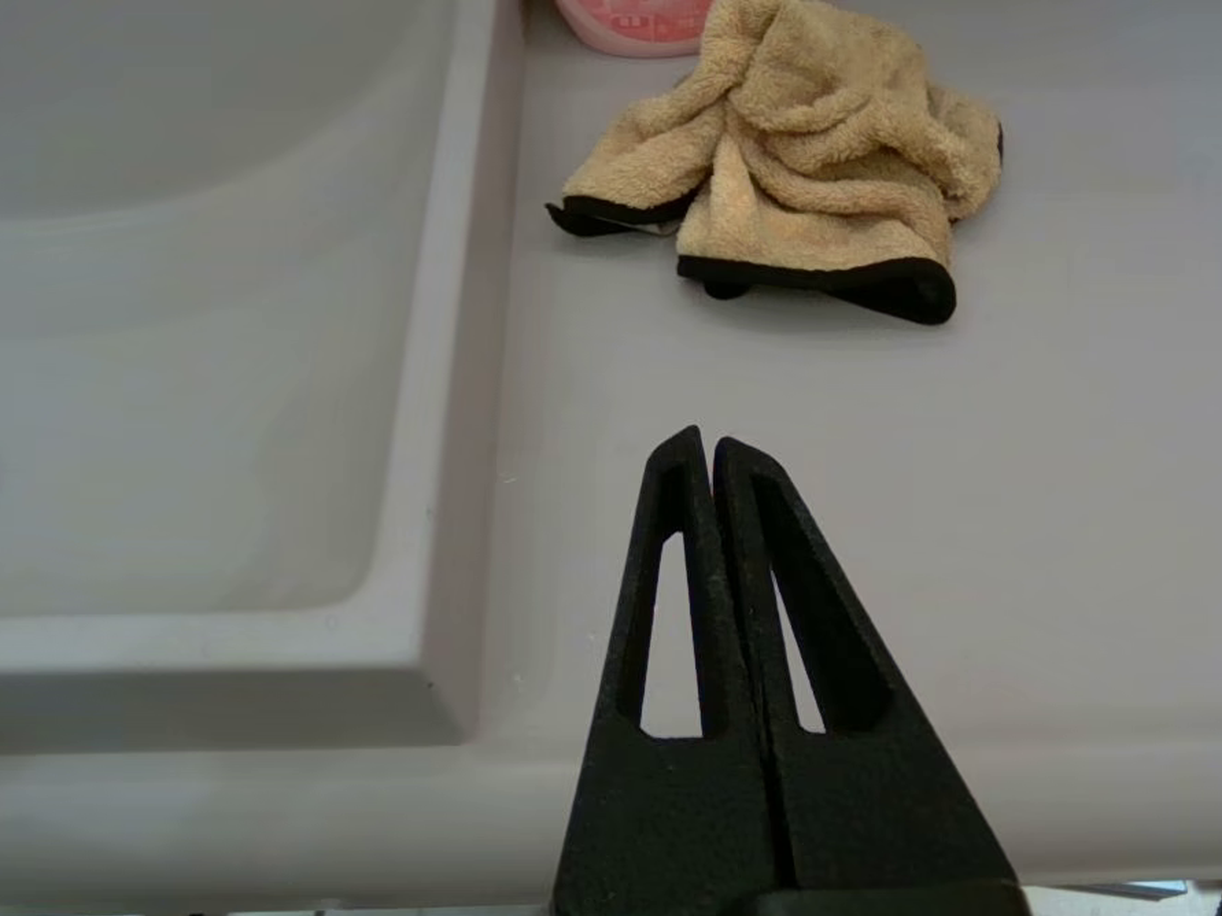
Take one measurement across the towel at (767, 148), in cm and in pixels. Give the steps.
Physical span ≈ 14.0 cm
Edges: (638, 103), (968, 219)
Apparent span = √((968 - 638)² + (219 - 103)²) = 350 px
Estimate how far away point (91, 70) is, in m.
0.401
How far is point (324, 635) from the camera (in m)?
0.220
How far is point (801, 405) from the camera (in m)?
0.323
